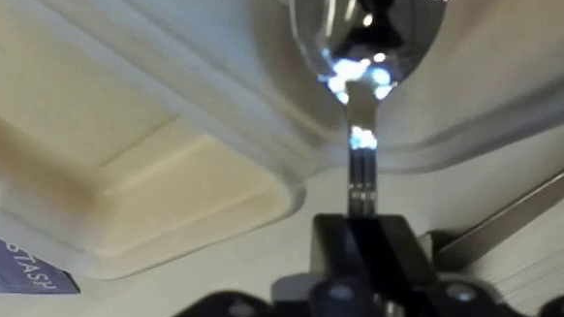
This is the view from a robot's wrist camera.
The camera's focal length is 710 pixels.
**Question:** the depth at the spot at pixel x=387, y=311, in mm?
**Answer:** 142 millimetres.

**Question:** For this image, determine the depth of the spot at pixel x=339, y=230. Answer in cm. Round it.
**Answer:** 16 centimetres.

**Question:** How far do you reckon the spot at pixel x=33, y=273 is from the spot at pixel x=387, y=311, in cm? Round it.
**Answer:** 29 centimetres.

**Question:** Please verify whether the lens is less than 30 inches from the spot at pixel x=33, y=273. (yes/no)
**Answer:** Yes.

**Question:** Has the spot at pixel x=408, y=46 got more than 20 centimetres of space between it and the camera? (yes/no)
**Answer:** No.

